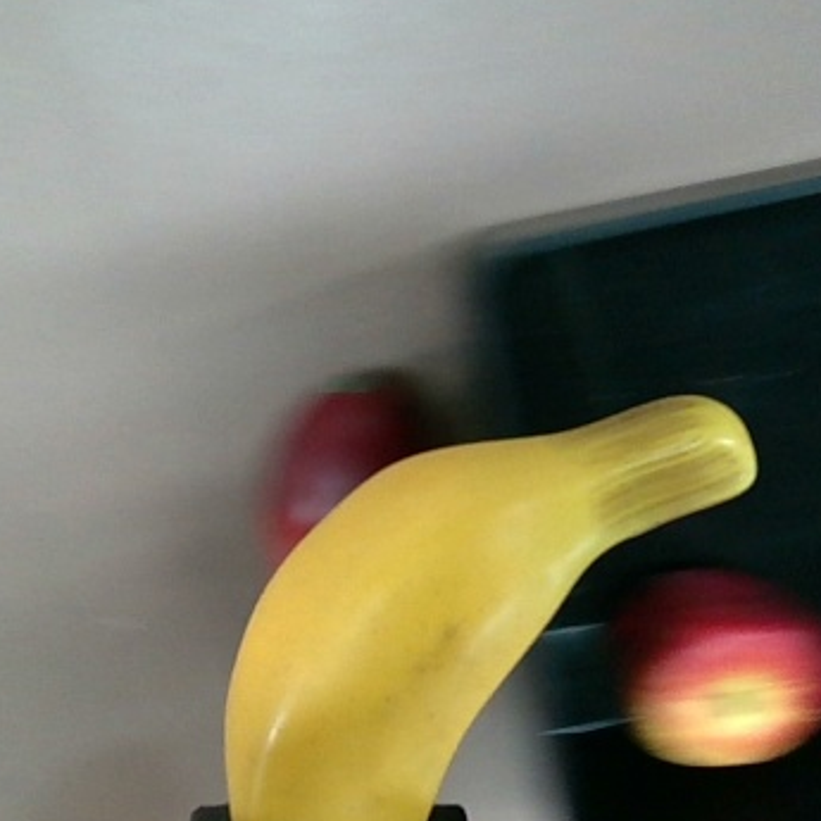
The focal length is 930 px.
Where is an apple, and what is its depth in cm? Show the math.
Pixel: (727, 660)
Endpoints: (728, 572), (728, 765)
Span in the image = 765 - 572 = 193 px
True span: about 7.4 cm
Depth = focal length * true span / span in the image = 930 * 7.4 / 193 = 35.7 cm
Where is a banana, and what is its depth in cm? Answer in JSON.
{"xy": [415, 596], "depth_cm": 13.4}
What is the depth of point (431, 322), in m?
0.34
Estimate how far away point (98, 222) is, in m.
0.31
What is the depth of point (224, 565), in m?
0.37
